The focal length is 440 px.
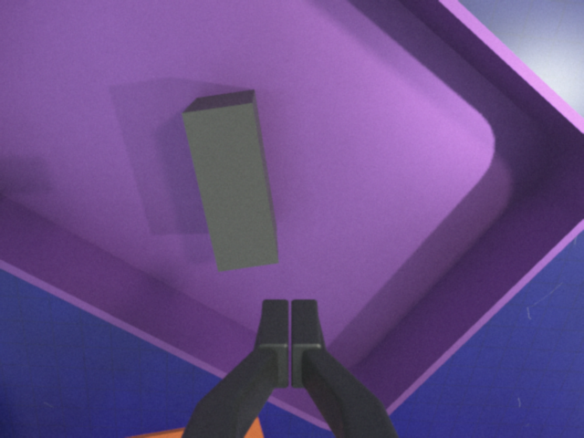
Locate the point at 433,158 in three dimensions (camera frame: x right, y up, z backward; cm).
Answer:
(8.1, 3.5, -25.4)

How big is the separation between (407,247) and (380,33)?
0.13 m

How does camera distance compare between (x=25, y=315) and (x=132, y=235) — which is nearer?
(x=132, y=235)

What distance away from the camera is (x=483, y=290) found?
0.25 meters

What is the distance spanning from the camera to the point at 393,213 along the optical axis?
10.50 inches

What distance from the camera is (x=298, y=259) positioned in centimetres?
27.6

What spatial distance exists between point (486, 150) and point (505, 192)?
3.1 centimetres

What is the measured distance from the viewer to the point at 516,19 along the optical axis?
230 mm

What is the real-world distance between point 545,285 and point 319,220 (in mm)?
162

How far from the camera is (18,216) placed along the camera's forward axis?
243mm

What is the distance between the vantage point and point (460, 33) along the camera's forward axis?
0.643ft

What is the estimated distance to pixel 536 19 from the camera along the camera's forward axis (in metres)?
0.23

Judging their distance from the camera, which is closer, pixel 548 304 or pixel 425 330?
pixel 425 330

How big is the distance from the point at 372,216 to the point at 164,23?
154 mm

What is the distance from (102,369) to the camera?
30.5cm

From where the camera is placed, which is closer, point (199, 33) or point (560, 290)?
point (199, 33)

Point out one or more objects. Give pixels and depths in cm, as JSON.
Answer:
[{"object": "bin", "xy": [358, 163], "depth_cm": 25.3}, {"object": "block", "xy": [233, 179], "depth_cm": 20.5}]

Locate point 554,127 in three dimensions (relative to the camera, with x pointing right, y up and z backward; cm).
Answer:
(13.5, 4.7, -22.9)
